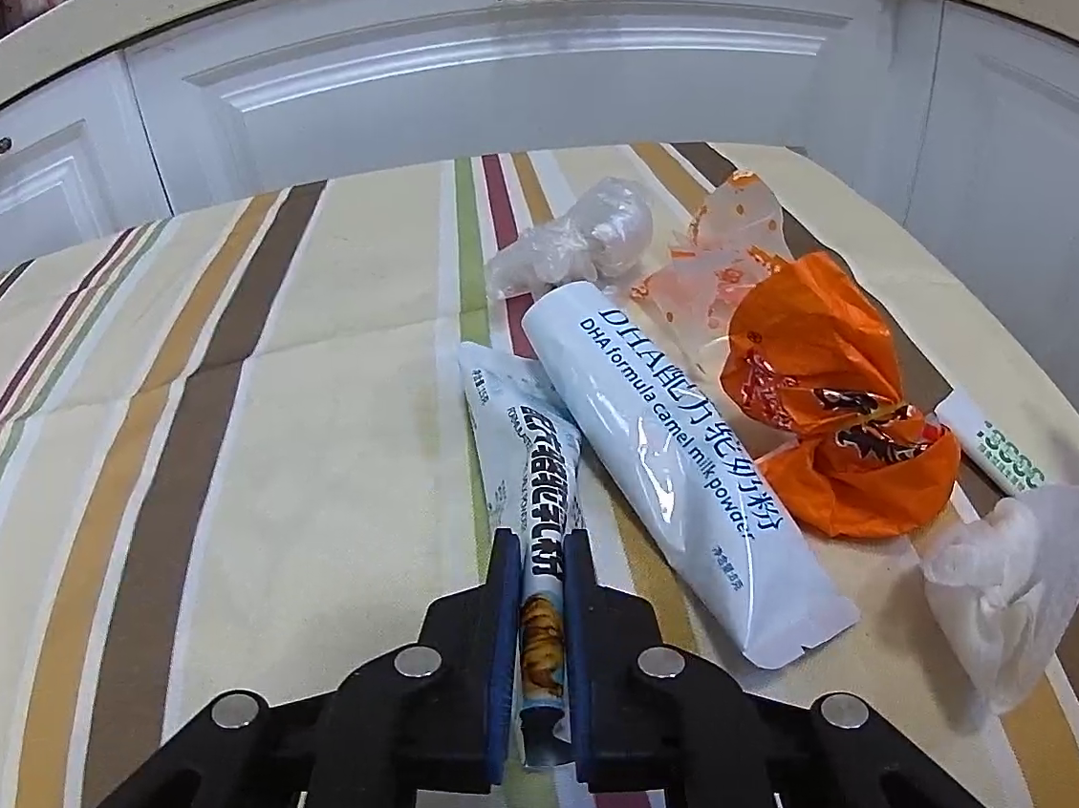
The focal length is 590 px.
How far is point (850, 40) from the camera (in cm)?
50.2
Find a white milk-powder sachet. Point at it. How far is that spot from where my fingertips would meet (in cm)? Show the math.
Where the fingertips would meet: pixel (543, 558), depth ≈ 13.1 cm
White milk-powder sachet: pixel (665, 444), depth ≈ 16.1 cm
Forward = object depth - fingertip depth = 16.1 - 13.1 = 3.0 cm
Right of the fingertips ≈ 3.4 cm
Down from the fingertips ≈ -2.4 cm
Distance = √(forward² + right² + down²) = √(3.0² + 3.4² + (-2.4)²) = 5.1 cm
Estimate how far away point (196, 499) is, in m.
0.182
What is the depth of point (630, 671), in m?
0.079
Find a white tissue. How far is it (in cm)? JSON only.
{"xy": [1005, 578], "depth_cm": 10.4}
